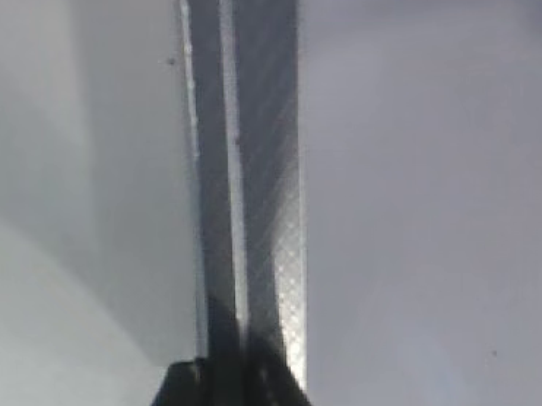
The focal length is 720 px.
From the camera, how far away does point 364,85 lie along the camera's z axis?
10.4 centimetres

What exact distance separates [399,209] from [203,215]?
30 millimetres

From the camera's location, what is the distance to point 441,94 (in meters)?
0.108

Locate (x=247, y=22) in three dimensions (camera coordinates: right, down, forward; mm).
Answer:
(-3, -24, 98)

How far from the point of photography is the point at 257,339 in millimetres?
115

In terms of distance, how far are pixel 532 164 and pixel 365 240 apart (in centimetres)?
2.8

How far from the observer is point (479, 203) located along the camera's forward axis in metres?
0.116

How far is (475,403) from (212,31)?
0.081 metres

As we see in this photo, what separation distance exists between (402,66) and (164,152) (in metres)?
0.036

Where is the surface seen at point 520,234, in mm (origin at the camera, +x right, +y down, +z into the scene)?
(40, 5, 119)

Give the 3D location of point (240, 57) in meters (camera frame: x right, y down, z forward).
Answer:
(-0.004, -0.020, 0.100)

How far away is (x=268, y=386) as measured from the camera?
105 millimetres

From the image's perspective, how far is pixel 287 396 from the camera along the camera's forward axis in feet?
0.333

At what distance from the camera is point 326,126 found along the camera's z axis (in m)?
0.105

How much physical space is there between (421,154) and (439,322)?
3.1 centimetres

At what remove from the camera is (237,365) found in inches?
4.61

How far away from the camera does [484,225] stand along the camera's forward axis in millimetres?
117

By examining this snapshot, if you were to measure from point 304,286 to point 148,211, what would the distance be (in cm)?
2.8
